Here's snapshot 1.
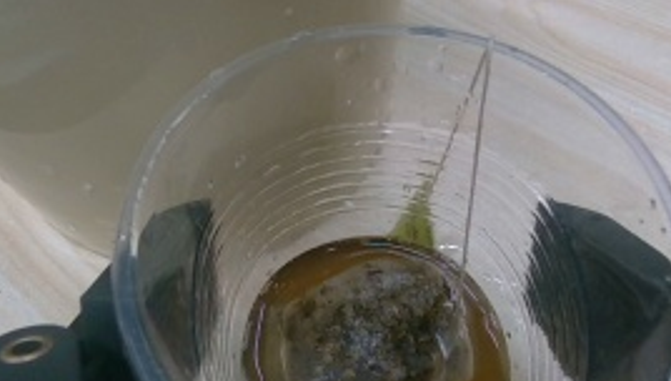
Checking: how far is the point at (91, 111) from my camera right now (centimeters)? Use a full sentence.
The point at (91, 111) has a depth from the camera of 11.5 cm.
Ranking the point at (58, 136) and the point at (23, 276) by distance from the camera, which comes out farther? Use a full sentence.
In terms of distance to the camera, between the point at (58, 136) and the point at (23, 276) the larger belongs to the point at (23, 276).
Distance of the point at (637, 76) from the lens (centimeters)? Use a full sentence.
From the look of it, the point at (637, 76) is 21.6 cm from the camera.
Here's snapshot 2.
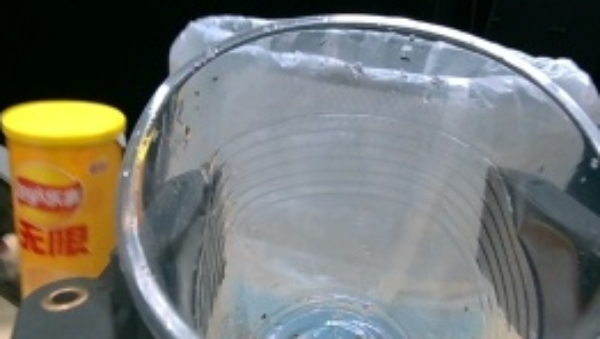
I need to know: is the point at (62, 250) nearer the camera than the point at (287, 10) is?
yes
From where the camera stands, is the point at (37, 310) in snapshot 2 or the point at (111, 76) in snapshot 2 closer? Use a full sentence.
Of the two, the point at (37, 310) in snapshot 2 and the point at (111, 76) in snapshot 2, the one nearest the camera is the point at (37, 310) in snapshot 2.
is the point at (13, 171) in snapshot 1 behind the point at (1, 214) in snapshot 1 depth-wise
no
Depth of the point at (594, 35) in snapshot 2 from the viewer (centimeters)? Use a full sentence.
From where the picture was taken, the point at (594, 35) in snapshot 2 is about 143.9 cm away.
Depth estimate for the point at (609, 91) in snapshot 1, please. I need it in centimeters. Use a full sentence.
Relative to the camera, the point at (609, 91) in snapshot 1 sits at a depth of 21.1 cm.
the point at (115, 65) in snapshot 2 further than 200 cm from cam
no
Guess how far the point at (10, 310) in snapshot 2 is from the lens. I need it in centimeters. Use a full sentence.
The camera is separated from the point at (10, 310) in snapshot 2 by 44.9 cm.
